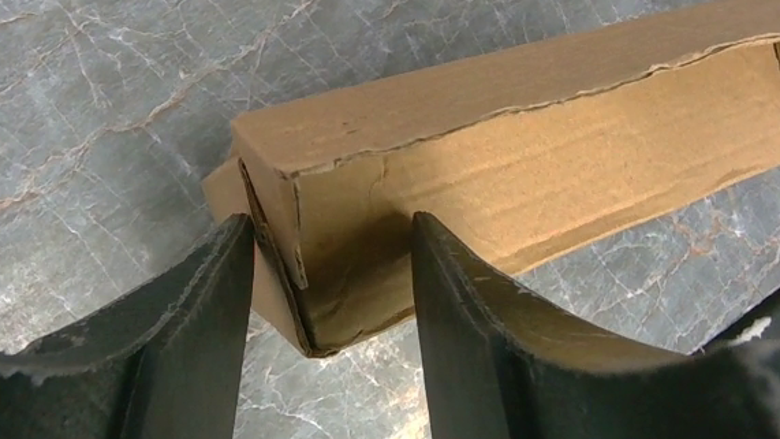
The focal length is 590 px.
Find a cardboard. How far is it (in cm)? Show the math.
Pixel: (556, 138)
Edges: (534, 43), (613, 232)
Size in pixels = √((613 − 534)² + (232 − 43)²) = 205 px
Actual size ≈ 5.9 cm
Depth = focal length × actual size / size in pixels = 590 × 5.9 / 205 = 17.0 cm
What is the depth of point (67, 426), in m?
0.049
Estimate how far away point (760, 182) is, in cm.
30.9
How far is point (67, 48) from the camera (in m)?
0.215
